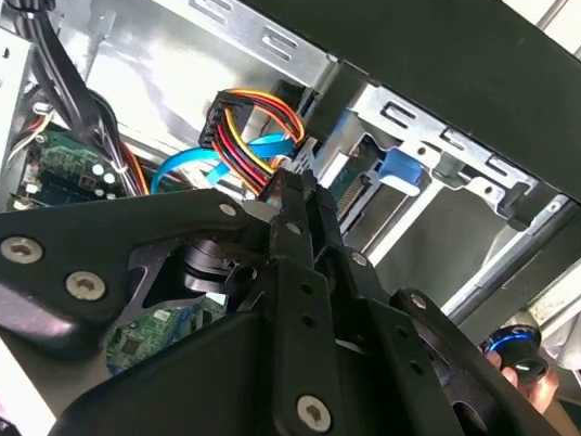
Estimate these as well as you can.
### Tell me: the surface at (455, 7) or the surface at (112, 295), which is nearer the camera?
The surface at (112, 295)

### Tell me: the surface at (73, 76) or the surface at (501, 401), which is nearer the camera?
The surface at (501, 401)

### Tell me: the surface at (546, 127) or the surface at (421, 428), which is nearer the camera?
The surface at (421, 428)

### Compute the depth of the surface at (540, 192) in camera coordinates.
16.9 cm

